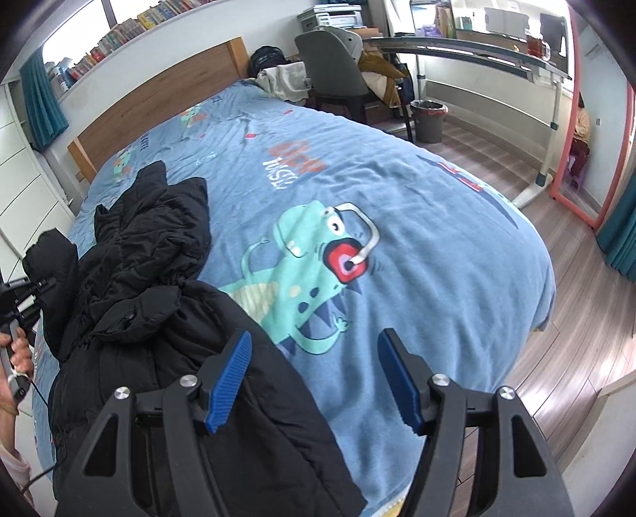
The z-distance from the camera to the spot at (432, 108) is 115.4 cm.
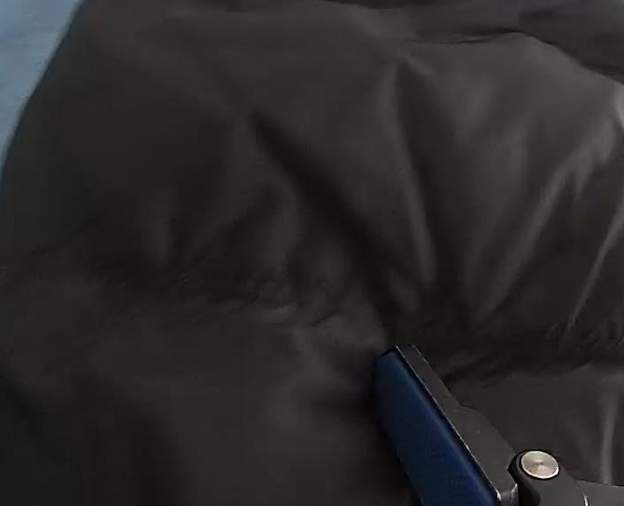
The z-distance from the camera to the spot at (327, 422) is 10.2 cm.
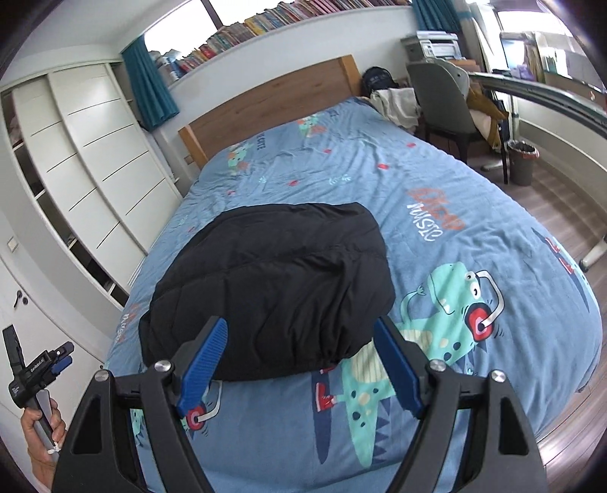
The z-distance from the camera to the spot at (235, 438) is 31.5 cm.
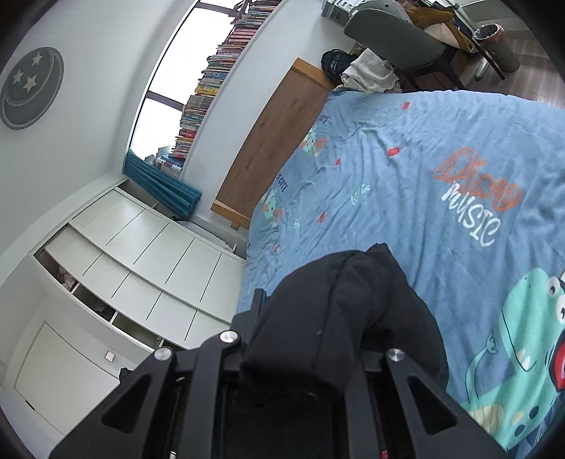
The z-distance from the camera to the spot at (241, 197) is 195.0 cm.
